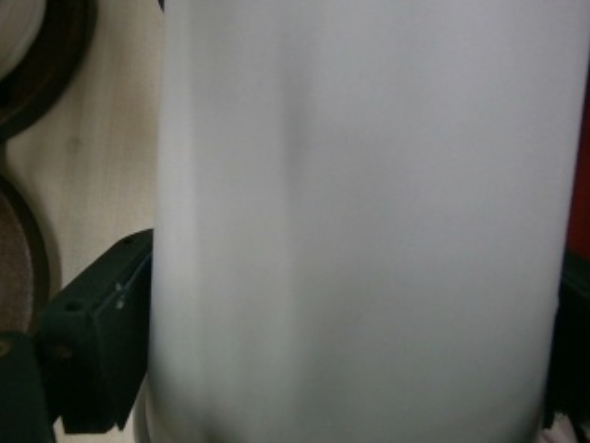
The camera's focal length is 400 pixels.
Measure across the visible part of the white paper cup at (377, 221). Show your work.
True size ~ 6.4 cm
Endpoints: (157, 221), (566, 221)
Size in pixels = 566 - 157 = 409 px
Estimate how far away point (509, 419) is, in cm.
6.2
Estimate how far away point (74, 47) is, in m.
0.14
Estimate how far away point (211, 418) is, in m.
0.06
